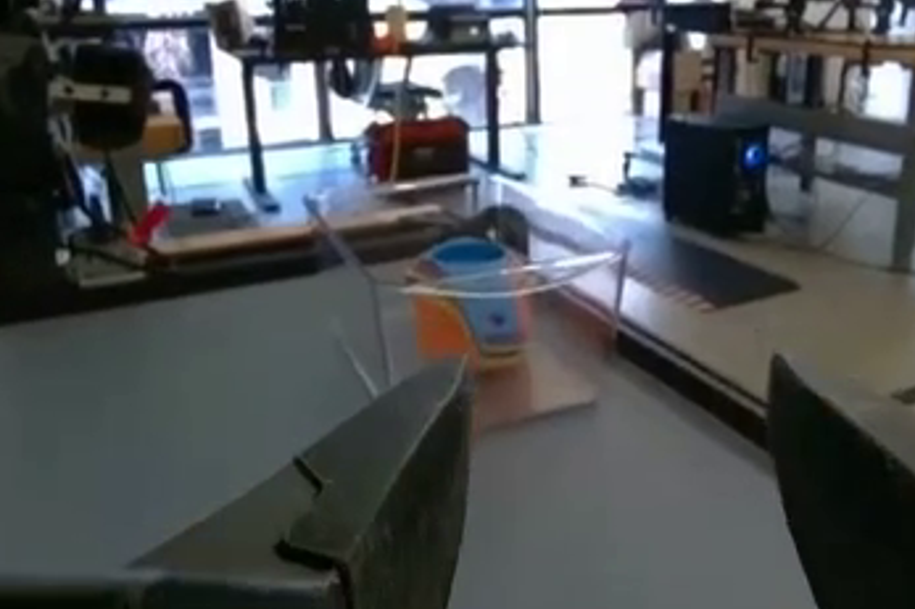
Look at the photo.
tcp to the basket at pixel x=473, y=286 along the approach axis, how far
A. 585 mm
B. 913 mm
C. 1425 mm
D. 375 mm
D. 375 mm
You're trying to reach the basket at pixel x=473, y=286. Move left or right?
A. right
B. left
B. left
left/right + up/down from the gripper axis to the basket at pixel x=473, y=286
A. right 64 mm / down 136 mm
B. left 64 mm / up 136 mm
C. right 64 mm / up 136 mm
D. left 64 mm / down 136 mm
D. left 64 mm / down 136 mm
